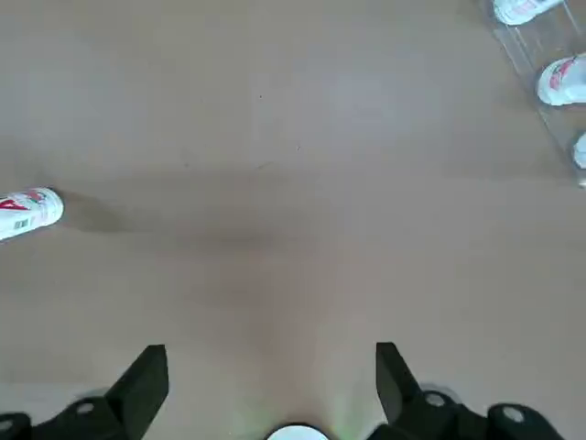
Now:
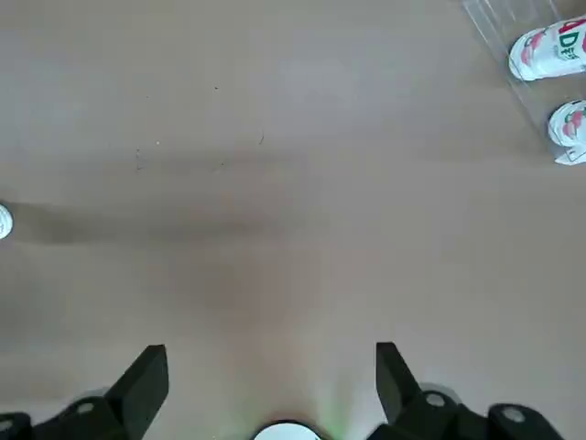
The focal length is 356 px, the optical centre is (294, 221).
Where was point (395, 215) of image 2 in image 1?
[419, 227]
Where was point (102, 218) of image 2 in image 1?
[143, 211]
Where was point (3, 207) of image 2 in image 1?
[56, 194]
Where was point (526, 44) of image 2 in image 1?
[555, 71]
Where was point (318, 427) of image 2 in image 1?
[329, 431]
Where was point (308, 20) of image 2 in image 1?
[349, 40]
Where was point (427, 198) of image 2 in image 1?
[451, 212]
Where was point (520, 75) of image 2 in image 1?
[548, 100]
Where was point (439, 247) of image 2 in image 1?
[460, 261]
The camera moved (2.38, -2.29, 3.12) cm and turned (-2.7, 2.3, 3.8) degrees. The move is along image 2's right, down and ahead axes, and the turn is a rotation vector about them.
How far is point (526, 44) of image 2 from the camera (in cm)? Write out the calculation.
In image 1: (555, 71)
Lens distortion: small
Without the rotation = (555, 71) rotated by (2.7, -2.3, -3.8) degrees = (528, 39)
Parallax in y = 39 - 44 = -5 px, too small to triangulate
Depth: about 47.0 cm
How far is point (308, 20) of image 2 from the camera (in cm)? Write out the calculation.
In image 1: (349, 40)
Lens distortion: small
Without the rotation = (349, 40) rotated by (2.7, -2.3, -3.8) degrees = (323, 16)
Parallax in x = 323 - 308 = 15 px
Pixels from centre = 323 - 294 = 29 px
Depth = (focal length * move right - pixels from centre * move ahead) / parallax = (356 * 2.38 - 29 * 3.12) / 15 = (847.28 - 90.48) / 15 = 756.8 / 15 = 50.5 cm
